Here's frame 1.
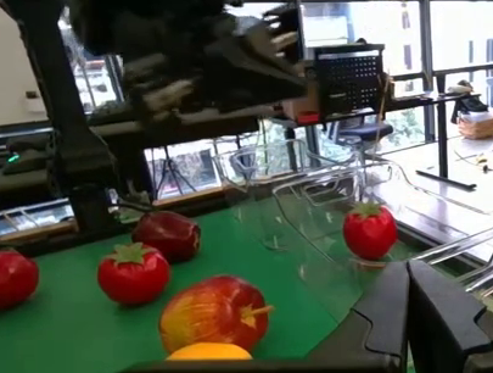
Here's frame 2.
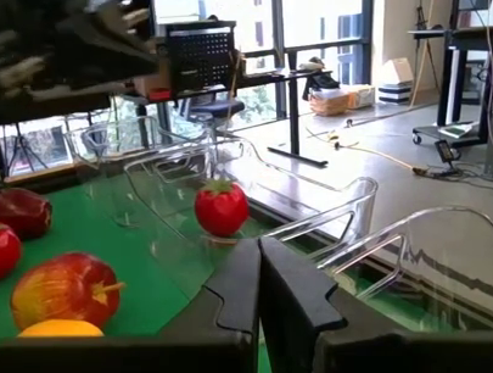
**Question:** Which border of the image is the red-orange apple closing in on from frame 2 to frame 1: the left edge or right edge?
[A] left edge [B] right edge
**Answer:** B

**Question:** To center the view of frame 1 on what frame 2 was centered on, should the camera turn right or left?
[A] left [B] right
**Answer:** B

